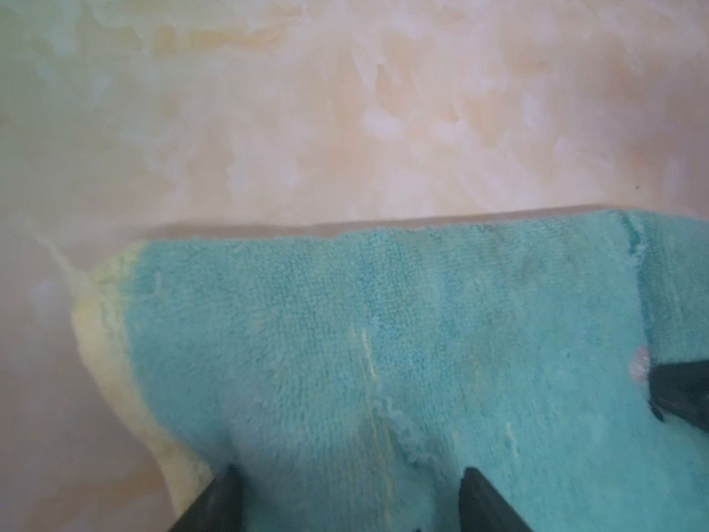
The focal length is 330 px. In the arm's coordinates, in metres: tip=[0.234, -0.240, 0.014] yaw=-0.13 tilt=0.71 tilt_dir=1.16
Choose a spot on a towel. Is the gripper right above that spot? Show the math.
Towel: pixel (357, 364)
Going straight down, the gripper lands at: (345, 489)
Offset right in the image ≈ 0.003 m
Offset up in the image ≈ 0.033 m
Image right, in the arm's axes = (cos(yaw), sin(yaw)) = (cos(-0.13), sin(-0.13)) = (0.992, -0.130)
Image up, in the arm's axes = (-sin(yaw), cos(yaw)) = (0.130, 0.992)
Move = offset right · image right + offset up · image up = 0.003 · (0.992, -0.130) + 0.033 · (0.130, 0.992) = (0.007, 0.032) m
New position = tip + move = (0.234, -0.240) + (0.007, 0.032) = (0.241, -0.208) m
Distance to move = √(0.007² + 0.032²) = 0.033 m
Lined up (within 0.02 m)? 0.033 ≥ 0.02, so no
